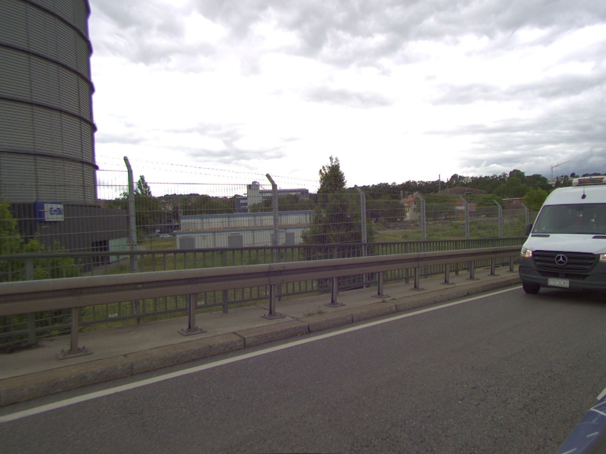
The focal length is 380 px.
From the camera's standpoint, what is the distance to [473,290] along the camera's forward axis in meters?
8.65

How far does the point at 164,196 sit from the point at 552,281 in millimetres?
7717

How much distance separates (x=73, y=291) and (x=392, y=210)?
32178mm

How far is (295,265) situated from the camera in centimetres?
590

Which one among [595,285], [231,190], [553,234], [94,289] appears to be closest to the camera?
[231,190]

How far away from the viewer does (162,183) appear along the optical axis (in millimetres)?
5555

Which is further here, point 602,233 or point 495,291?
point 495,291

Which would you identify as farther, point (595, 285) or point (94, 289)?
point (94, 289)

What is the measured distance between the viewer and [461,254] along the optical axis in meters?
9.52

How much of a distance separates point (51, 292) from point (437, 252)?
31.8m

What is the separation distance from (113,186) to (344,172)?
7770 mm

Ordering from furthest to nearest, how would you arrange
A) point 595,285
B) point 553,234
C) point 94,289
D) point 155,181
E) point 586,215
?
1. point 94,289
2. point 586,215
3. point 553,234
4. point 595,285
5. point 155,181

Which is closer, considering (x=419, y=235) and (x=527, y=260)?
(x=527, y=260)

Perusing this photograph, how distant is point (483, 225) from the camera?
1246 cm

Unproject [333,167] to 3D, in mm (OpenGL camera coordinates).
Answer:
(930, 1795, -11615)

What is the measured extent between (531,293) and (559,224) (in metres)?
2.50

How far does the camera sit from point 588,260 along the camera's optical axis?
7609 millimetres

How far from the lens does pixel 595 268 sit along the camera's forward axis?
24.4ft

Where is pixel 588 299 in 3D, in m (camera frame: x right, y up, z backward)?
(5.97, -1.46, -7.93)

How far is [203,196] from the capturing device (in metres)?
5.95

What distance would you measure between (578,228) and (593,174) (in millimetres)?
1879

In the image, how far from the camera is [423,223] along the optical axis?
1021 centimetres

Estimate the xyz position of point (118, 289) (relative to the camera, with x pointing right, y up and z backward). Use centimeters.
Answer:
(-1621, -528, -3302)
